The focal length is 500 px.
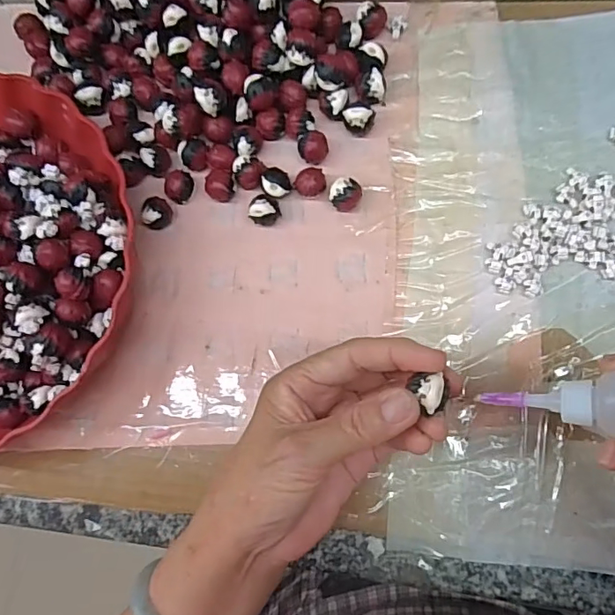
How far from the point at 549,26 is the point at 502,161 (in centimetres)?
9.9

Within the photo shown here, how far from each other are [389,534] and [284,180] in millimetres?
232

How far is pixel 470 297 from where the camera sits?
0.304 m

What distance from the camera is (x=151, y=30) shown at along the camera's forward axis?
1.232 feet

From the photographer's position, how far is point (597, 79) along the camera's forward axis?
321 mm

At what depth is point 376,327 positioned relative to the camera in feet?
1.024

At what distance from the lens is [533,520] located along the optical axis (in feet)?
0.892

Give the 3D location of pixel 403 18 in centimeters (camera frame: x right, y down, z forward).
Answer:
(6.7, -19.5, 35.4)

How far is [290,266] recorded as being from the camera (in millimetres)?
334

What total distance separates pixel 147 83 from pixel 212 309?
164 millimetres

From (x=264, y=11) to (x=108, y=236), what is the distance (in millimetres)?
178

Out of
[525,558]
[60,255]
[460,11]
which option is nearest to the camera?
[525,558]

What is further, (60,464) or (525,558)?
(60,464)

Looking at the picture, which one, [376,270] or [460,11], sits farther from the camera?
[460,11]

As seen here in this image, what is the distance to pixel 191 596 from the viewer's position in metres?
0.227

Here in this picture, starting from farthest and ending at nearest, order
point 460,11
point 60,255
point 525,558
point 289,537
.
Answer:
point 460,11 → point 60,255 → point 525,558 → point 289,537

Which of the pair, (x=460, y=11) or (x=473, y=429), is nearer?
(x=473, y=429)

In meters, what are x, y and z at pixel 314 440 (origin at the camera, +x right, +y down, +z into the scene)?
(0.003, 0.058, 0.212)

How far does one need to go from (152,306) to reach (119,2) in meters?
0.204

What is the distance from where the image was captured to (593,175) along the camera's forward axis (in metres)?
0.307

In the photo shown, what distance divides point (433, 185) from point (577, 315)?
122mm

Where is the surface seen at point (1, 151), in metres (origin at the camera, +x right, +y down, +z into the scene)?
(-0.211, -0.107, 0.377)

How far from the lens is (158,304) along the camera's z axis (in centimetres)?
34.5
